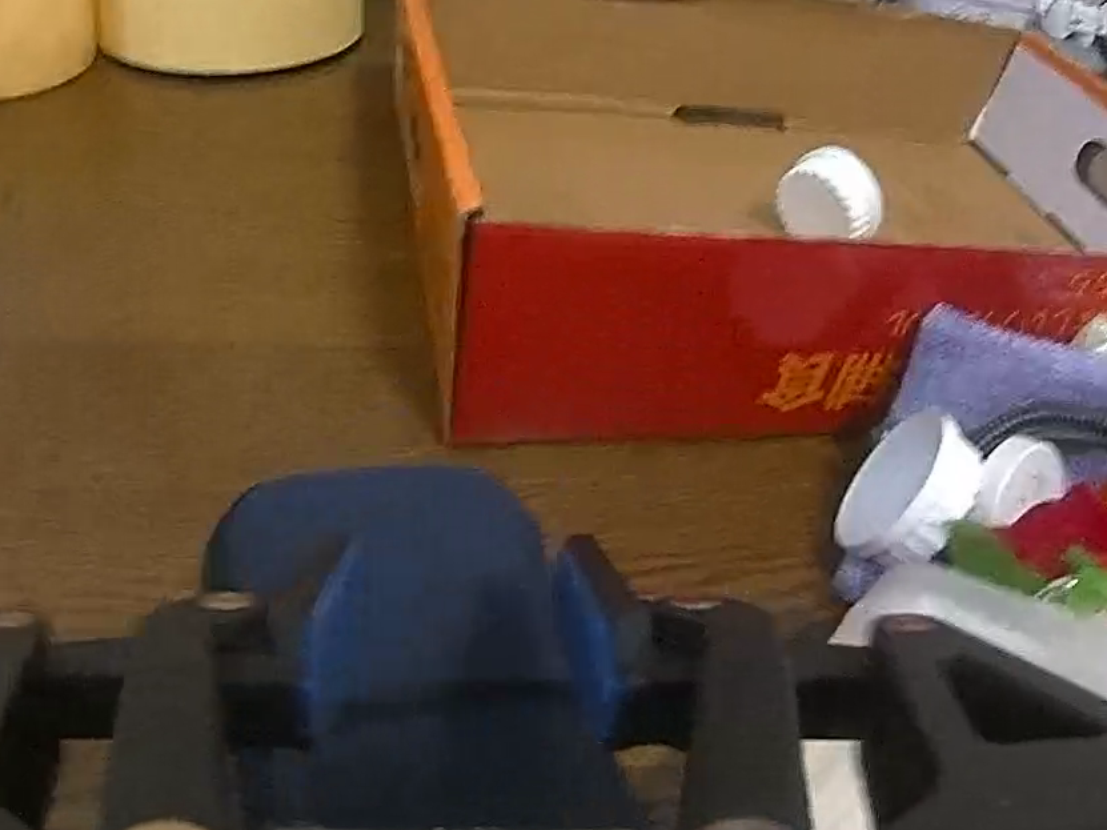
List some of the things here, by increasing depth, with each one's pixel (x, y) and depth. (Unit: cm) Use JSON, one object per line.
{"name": "white bottle cap", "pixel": [1021, 474], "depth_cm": 21.7}
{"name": "white bottle cap", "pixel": [902, 504], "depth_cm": 21.8}
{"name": "white bottle cap", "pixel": [830, 192], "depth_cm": 34.5}

